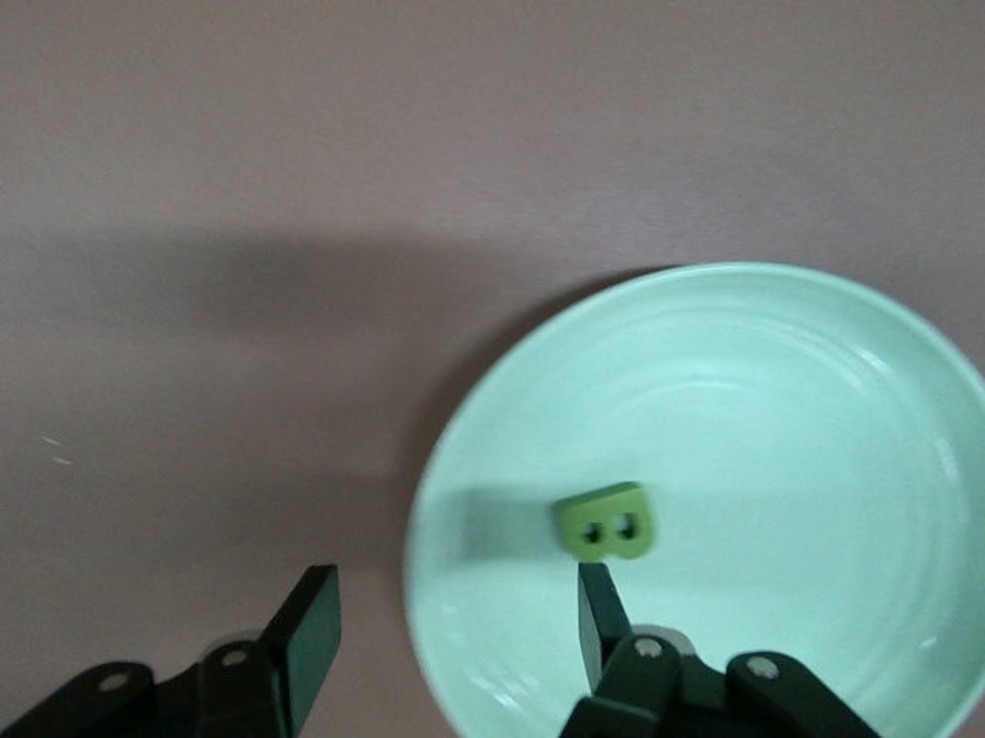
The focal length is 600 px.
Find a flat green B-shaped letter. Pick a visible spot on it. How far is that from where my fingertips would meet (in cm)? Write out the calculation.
Where the fingertips would meet: pixel (457, 588), depth ≈ 16.4 cm
Flat green B-shaped letter: pixel (610, 523), depth ≈ 20.0 cm
Ahead = object depth - fingertip depth = 20.0 - 16.4 = 3.6 cm
Right of the fingertips ≈ 4.9 cm
Down from the fingertips ≈ -0.9 cm
Straight-line distance = √(ahead² + right² + down²) = √(3.6² + 4.9² + (-0.9)²) = 6.1 cm
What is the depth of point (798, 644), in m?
0.215
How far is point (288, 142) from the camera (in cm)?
18.9
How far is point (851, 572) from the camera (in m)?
0.211
